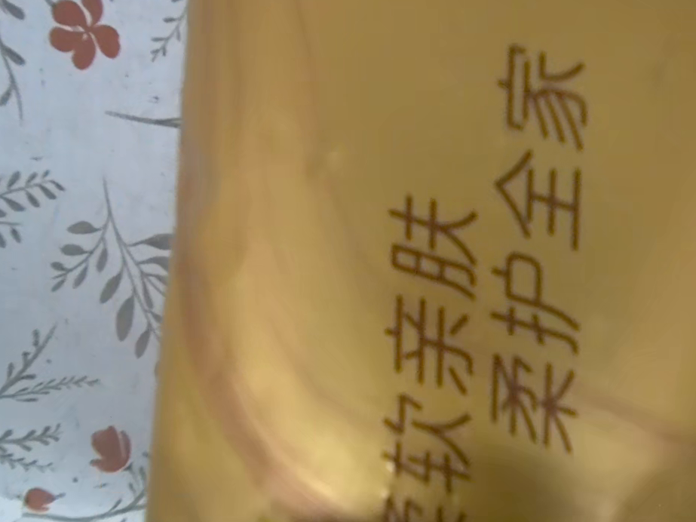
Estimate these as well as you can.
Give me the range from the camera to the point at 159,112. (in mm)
146
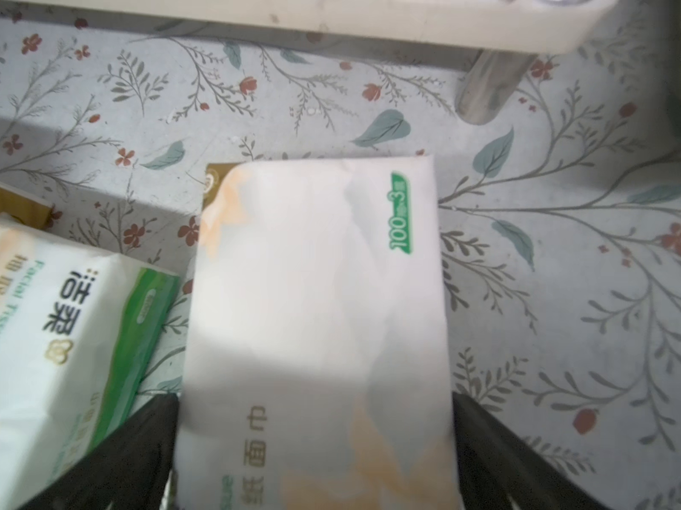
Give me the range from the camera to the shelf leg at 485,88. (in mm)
151
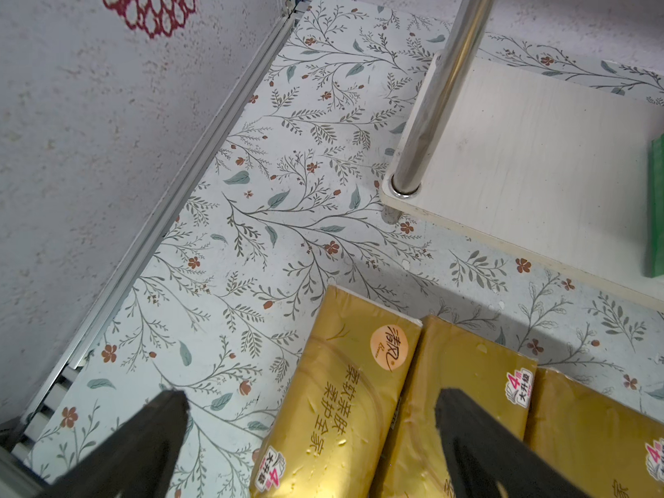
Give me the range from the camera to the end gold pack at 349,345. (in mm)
216
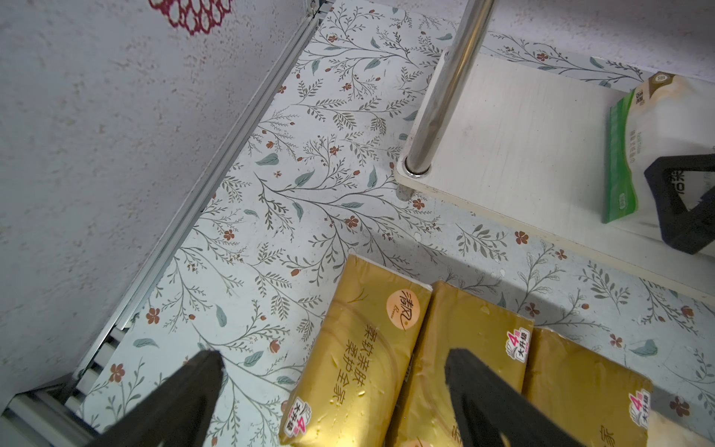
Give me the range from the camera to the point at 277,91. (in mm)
401
